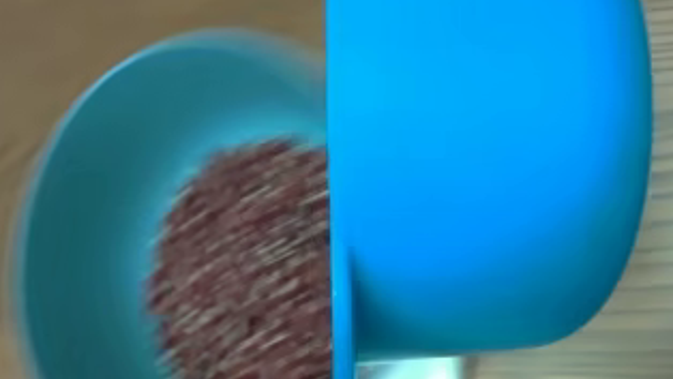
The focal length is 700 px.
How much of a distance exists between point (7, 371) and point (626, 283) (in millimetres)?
356

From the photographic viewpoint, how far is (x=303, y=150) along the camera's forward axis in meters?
0.298

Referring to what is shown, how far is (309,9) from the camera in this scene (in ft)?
1.198

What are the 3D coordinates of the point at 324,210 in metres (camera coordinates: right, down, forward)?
(-0.004, 0.009, 0.279)

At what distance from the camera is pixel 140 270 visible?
0.322m

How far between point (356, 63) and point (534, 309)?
0.146 ft

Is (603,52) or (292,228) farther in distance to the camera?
(292,228)

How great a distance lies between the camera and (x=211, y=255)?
0.301 meters

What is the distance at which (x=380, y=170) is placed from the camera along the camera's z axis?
0.297ft

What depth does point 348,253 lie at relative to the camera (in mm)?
91

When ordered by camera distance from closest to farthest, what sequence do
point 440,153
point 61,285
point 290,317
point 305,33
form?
point 440,153 → point 290,317 → point 61,285 → point 305,33

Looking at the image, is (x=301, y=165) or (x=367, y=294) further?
(x=301, y=165)

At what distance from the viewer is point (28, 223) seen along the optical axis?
28.5cm

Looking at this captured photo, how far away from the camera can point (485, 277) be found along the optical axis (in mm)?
97

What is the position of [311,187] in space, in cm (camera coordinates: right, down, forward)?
(-1.0, 0.0, 28.7)

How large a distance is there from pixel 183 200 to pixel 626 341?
0.660 ft

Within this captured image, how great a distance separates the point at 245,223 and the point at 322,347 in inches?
2.53

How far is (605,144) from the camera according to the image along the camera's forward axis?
0.310 feet

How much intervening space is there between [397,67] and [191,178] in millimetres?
243

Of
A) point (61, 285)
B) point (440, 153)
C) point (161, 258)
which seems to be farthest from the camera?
point (161, 258)

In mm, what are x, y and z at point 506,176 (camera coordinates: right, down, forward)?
(23, -2, 92)

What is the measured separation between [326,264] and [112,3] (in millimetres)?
246
